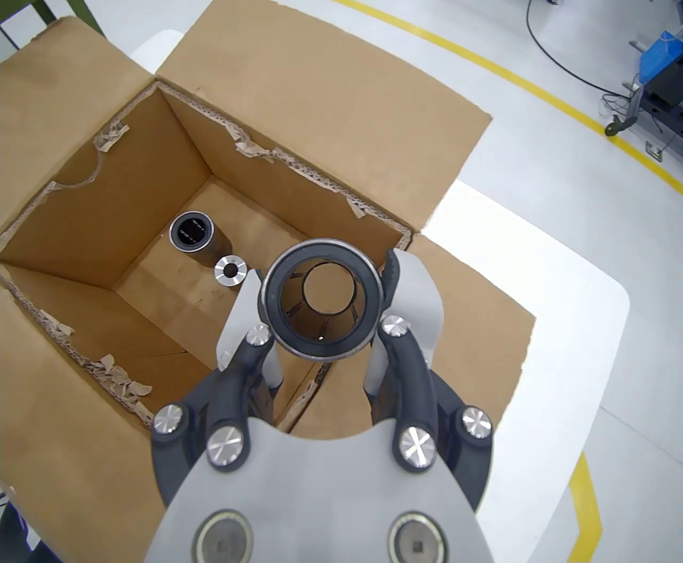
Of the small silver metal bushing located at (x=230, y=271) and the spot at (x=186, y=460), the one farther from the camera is the small silver metal bushing located at (x=230, y=271).
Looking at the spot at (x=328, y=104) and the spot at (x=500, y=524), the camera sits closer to the spot at (x=328, y=104).
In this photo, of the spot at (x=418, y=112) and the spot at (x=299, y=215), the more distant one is the spot at (x=299, y=215).
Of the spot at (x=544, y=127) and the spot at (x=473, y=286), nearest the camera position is the spot at (x=473, y=286).
